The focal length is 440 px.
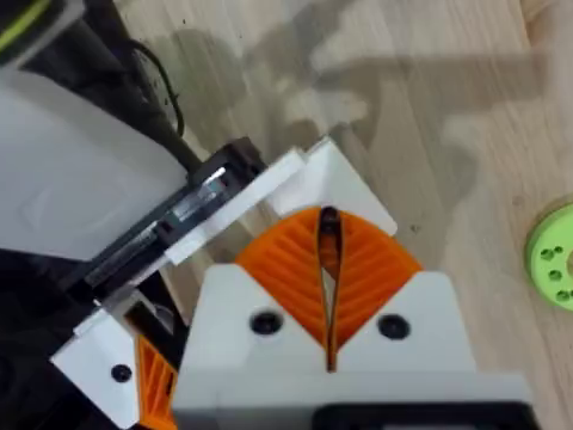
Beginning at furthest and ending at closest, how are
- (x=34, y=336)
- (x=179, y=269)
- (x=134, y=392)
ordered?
(x=34, y=336)
(x=179, y=269)
(x=134, y=392)

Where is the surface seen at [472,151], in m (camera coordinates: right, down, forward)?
(0.146, -0.050, 0.333)

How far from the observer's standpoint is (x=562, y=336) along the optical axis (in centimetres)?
36.5

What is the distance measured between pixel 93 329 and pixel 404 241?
0.810 feet

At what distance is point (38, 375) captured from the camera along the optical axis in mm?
1240

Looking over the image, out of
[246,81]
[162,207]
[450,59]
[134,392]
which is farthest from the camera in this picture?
[246,81]

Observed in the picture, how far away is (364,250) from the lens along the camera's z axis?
171 millimetres

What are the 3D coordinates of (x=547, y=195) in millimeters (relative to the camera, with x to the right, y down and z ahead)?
(206, -16, 332)

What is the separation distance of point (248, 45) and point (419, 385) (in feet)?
0.99

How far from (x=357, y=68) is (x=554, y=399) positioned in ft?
1.13

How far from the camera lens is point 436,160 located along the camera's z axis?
13.44 inches

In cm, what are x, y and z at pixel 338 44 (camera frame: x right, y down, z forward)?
(4.0, -13.0, 33.0)

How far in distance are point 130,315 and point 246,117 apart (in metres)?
0.20

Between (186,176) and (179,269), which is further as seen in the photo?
(179,269)

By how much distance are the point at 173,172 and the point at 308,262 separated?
0.214 ft

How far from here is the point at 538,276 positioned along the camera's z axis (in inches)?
13.07

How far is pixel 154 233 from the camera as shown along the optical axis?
0.19m

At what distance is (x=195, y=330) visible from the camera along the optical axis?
13.7 centimetres

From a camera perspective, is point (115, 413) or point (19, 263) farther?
point (19, 263)

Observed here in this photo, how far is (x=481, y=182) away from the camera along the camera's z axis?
1.112 ft

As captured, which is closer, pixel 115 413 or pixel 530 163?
pixel 115 413

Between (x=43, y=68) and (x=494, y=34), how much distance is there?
28.7 cm

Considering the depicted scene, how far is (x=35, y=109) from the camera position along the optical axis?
0.12m
